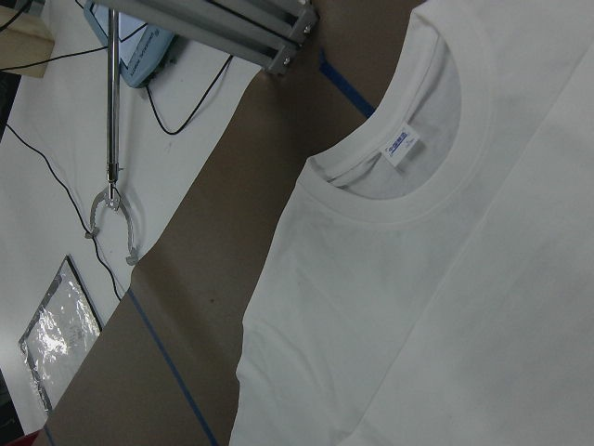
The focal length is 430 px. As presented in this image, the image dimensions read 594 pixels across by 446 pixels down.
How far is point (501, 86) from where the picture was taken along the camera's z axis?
1.032ft

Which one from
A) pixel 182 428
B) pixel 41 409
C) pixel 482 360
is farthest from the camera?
pixel 41 409

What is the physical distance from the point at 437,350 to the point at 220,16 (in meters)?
0.319

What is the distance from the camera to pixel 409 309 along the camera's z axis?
0.364m

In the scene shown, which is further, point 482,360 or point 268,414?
point 268,414

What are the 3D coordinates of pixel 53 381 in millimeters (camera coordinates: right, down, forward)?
(-564, 368, 985)

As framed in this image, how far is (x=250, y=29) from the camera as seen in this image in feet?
1.183

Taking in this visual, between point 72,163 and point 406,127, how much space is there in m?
0.777

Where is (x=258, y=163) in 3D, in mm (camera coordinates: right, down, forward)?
(-42, -62, 455)

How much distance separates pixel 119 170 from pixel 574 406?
0.757 m

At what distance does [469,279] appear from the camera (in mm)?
333

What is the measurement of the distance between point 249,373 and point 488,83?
37.2cm

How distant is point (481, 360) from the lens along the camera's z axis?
1.084ft

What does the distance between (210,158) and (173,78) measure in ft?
0.884

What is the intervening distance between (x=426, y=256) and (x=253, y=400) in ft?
0.856

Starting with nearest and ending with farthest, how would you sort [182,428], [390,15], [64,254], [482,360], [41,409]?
[482,360] → [390,15] → [182,428] → [64,254] → [41,409]

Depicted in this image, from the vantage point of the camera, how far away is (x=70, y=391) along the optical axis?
0.728 meters

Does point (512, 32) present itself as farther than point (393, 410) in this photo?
No

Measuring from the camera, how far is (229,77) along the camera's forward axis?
0.619 m

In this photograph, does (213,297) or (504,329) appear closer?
(504,329)

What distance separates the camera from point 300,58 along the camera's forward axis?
16.28 inches

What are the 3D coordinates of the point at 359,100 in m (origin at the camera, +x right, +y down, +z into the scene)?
(0.055, -0.107, 0.382)

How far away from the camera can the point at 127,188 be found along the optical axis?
782 millimetres
